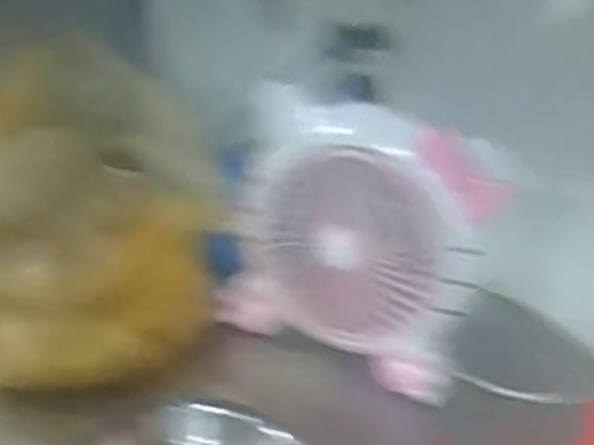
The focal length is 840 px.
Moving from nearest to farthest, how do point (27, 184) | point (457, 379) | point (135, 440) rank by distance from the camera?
point (135, 440) → point (457, 379) → point (27, 184)

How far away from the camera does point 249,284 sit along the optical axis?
886 mm

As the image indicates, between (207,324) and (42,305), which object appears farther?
(207,324)

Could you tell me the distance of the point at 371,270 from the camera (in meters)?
0.81

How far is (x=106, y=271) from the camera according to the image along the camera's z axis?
76.7cm

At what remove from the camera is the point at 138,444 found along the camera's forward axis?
61.6 centimetres

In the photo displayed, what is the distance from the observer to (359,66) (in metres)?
1.05

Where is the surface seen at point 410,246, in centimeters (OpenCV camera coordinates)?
(10.9, 2.3, 81.2)

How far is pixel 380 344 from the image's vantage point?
831mm

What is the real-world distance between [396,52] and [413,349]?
411 mm

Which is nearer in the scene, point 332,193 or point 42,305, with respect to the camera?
point 42,305

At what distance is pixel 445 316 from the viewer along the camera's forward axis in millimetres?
802

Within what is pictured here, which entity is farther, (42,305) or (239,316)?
(239,316)

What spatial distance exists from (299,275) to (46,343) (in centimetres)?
26.0

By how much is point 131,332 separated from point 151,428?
0.598 feet

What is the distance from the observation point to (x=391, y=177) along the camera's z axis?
81.0 centimetres

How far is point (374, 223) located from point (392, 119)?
0.13m

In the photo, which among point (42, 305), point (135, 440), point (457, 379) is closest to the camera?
point (135, 440)

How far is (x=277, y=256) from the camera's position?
0.89m

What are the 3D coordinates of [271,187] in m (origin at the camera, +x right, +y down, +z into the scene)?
(-0.027, -0.036, 0.874)

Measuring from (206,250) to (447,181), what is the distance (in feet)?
0.84

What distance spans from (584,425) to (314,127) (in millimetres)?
367

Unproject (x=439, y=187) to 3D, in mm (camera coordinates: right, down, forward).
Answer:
(135, -33, 805)
